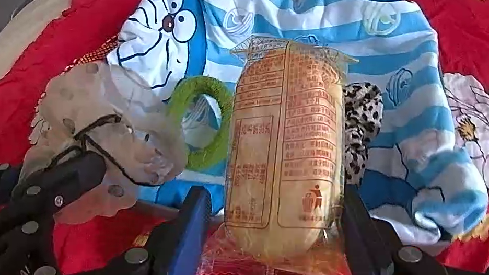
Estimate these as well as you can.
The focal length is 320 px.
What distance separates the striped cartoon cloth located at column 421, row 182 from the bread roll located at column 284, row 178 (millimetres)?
139 mm
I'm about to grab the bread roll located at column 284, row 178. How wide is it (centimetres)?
3.9 cm
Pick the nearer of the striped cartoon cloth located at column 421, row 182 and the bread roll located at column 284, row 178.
the bread roll
